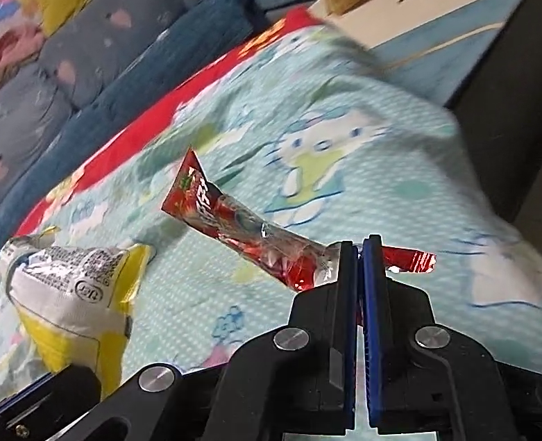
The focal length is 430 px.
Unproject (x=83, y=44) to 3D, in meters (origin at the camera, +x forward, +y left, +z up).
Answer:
(2.294, 1.198, 1.010)

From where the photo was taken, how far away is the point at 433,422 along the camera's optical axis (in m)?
0.07

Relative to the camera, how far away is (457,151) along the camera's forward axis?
11.66 inches

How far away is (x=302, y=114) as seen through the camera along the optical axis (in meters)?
0.36

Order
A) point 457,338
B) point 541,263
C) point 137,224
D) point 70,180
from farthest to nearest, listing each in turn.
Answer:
point 70,180, point 137,224, point 541,263, point 457,338

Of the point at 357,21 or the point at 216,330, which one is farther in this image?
the point at 357,21

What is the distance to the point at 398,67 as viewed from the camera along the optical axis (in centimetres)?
63.0

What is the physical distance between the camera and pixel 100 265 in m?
0.16

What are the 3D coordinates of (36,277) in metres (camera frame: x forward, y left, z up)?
(0.163, 0.101, -0.027)

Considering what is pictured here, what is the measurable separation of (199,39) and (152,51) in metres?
0.28

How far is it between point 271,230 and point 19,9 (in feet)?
10.01

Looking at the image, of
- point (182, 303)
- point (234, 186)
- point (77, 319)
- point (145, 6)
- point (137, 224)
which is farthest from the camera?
point (145, 6)

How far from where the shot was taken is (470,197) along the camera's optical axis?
24.6cm

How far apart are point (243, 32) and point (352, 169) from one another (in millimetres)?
2006

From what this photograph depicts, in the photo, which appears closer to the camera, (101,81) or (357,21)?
(357,21)

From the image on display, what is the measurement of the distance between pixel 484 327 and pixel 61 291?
176 mm

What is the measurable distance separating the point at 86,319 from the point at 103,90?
2.53 meters

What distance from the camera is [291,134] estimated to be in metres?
0.33

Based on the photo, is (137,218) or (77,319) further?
(137,218)

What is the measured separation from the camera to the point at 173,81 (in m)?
1.95

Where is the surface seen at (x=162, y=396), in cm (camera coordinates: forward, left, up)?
(7.1, 2.0, -3.2)

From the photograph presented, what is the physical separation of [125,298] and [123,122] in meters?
1.89

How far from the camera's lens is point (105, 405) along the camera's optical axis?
0.225ft
